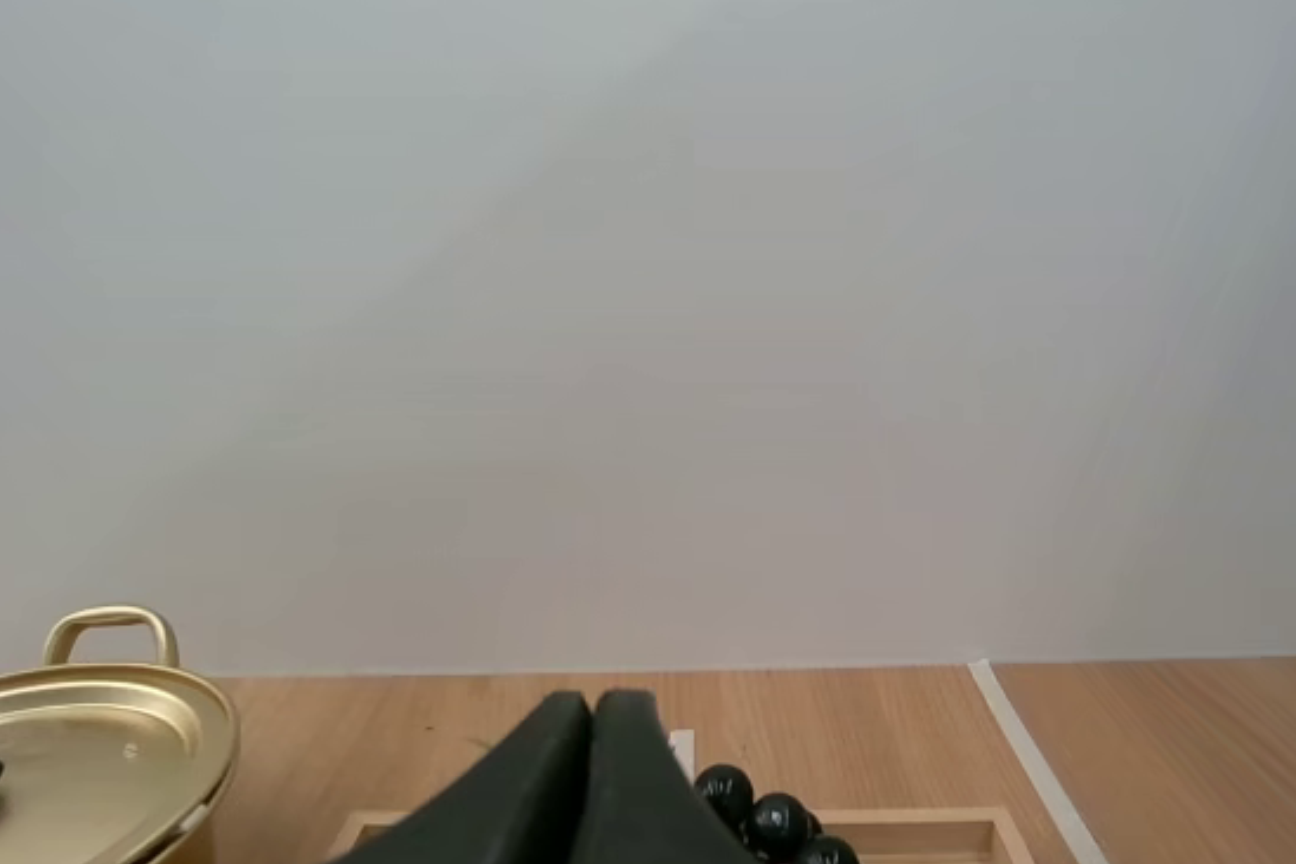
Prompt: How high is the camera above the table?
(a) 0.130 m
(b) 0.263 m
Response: b

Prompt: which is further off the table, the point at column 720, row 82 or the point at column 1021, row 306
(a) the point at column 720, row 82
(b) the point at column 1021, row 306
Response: a

